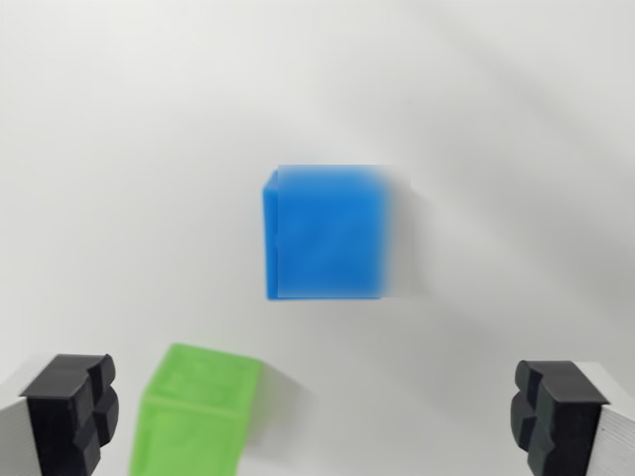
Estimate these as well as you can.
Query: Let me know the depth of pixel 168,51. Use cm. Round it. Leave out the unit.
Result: 25
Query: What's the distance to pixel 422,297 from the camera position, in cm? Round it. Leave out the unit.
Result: 29
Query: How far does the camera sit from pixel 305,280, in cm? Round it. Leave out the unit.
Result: 23
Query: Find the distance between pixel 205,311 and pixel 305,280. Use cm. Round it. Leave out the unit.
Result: 9
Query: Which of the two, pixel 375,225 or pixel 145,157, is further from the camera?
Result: pixel 145,157
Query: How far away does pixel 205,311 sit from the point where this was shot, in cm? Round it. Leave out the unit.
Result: 29
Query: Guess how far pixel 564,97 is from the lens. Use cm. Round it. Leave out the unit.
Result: 26
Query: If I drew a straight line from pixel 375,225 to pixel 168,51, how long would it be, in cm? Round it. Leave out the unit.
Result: 14
